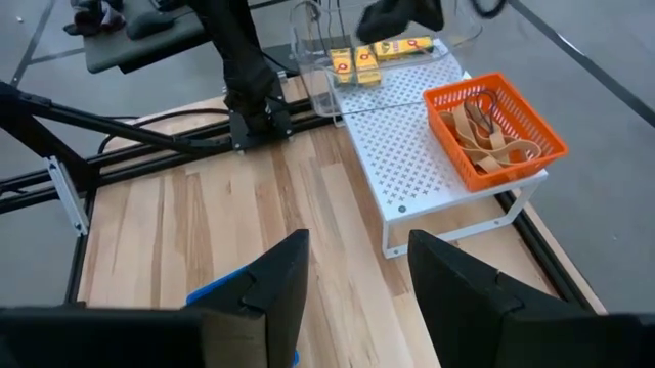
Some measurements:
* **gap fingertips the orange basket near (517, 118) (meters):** 0.42
